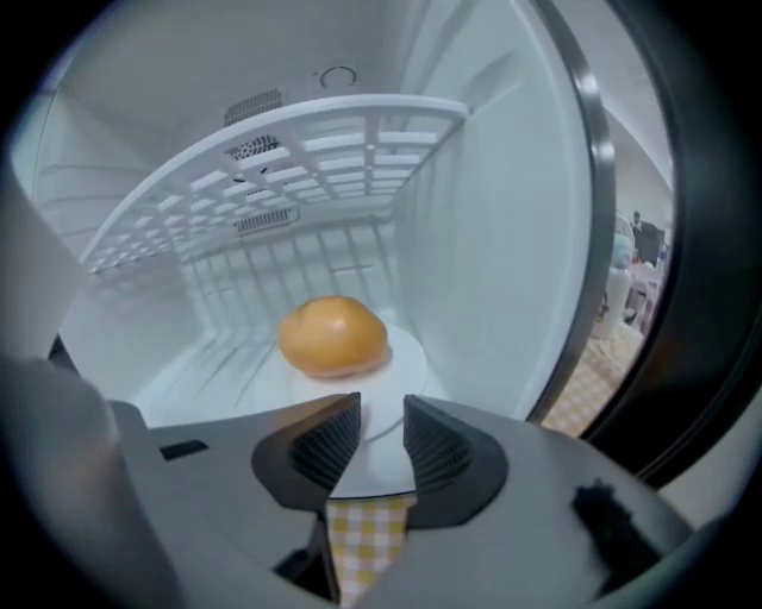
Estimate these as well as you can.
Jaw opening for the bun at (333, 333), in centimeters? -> ~6.0 cm
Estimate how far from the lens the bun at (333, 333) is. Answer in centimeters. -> ~11.7 cm
